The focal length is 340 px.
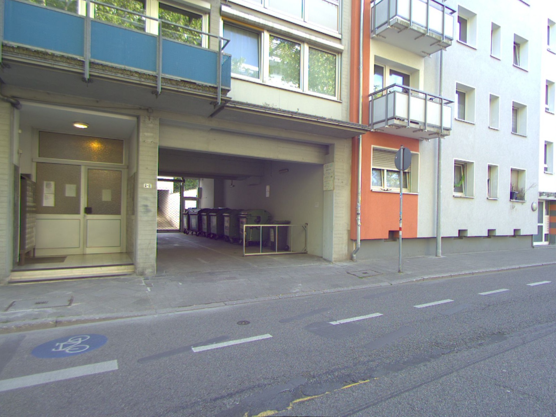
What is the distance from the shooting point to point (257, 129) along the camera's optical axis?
8.93 meters

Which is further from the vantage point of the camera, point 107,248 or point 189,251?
point 189,251

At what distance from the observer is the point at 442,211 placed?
39.6 feet

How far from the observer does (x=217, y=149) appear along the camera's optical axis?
8.96m

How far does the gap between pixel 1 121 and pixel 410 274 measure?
9058mm

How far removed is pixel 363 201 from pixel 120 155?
23.1ft

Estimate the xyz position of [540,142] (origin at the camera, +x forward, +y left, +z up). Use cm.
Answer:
(1541, -1228, 298)

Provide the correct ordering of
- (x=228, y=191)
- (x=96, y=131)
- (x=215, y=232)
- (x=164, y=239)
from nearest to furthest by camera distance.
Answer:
(x=96, y=131)
(x=164, y=239)
(x=215, y=232)
(x=228, y=191)

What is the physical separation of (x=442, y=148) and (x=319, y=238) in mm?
5607

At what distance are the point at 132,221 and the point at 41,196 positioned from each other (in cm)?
297

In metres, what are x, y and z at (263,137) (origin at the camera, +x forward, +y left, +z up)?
(9.53, 0.39, 1.90)

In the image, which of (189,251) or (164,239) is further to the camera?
(164,239)

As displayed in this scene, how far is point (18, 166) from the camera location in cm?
852

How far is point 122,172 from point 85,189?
101 cm

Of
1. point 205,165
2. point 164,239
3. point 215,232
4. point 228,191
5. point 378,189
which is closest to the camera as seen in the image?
point 378,189

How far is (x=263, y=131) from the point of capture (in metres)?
9.01

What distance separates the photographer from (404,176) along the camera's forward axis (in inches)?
461

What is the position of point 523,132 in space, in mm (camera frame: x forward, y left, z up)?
(14572, -10817, 3204)

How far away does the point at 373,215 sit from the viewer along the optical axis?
1049 cm

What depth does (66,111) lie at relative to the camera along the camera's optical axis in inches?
294

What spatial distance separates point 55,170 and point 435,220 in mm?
11474

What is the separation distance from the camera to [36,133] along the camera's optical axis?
883 centimetres

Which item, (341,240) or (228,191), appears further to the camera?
(228,191)
